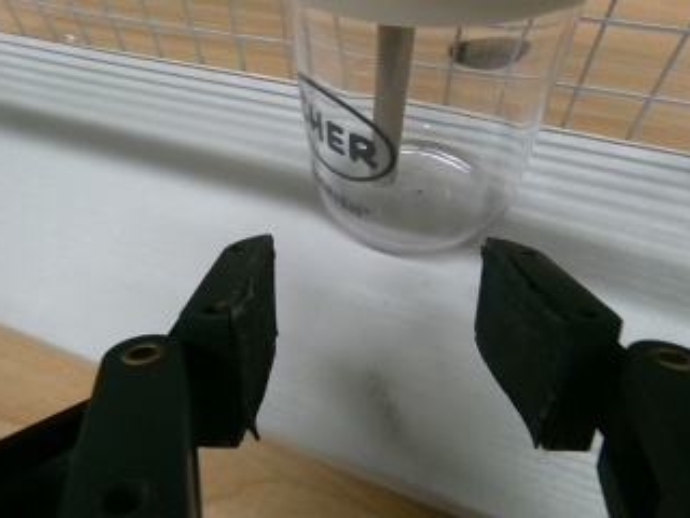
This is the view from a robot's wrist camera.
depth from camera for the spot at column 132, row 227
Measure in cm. The depth is 17.7cm.
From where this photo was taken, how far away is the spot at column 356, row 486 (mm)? 135mm, roughly.
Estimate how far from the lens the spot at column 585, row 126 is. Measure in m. Looks like 0.219m.
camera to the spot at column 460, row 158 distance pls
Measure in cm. 12.4cm, roughly.
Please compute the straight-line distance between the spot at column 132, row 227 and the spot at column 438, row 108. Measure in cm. Around 12.5cm.
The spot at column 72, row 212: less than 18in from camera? Yes.
